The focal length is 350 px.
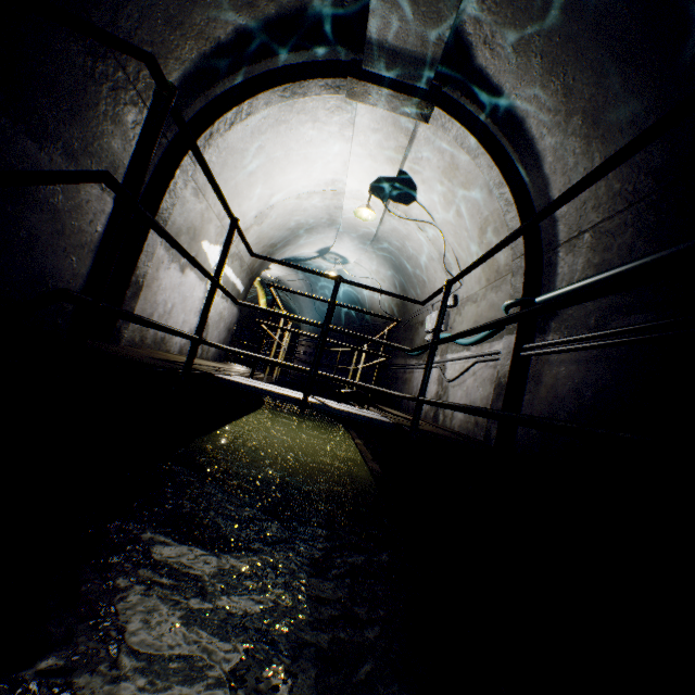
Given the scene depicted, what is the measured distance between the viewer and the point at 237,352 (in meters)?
3.32

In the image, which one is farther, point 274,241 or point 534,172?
point 274,241

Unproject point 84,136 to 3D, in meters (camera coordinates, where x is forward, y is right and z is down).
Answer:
(2.79, -2.11, -1.69)

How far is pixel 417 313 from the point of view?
8.85 meters

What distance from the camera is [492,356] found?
14.9 feet

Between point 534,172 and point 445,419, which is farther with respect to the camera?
point 445,419

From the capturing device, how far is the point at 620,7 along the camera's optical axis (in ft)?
8.27

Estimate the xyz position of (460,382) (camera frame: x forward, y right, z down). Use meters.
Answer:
(5.60, 1.83, 0.57)

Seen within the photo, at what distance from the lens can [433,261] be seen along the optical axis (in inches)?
280

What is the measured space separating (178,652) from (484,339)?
4530 mm

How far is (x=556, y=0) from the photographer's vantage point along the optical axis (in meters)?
2.79

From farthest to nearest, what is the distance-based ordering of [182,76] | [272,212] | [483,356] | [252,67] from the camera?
[272,212], [483,356], [252,67], [182,76]

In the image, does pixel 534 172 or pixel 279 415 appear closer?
pixel 534 172

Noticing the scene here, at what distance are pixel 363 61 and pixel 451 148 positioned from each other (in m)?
1.57

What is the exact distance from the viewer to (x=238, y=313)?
28.8ft

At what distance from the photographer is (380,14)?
3.37 meters

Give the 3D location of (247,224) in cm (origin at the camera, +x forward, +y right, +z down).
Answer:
(653, -189, -232)

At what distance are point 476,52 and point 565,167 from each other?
4.83ft

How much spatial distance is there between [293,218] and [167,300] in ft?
12.0

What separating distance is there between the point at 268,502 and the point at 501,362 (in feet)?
9.62

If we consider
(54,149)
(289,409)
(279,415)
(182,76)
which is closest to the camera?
(54,149)

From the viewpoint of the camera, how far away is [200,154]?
1899 millimetres

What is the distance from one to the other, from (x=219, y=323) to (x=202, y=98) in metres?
4.39
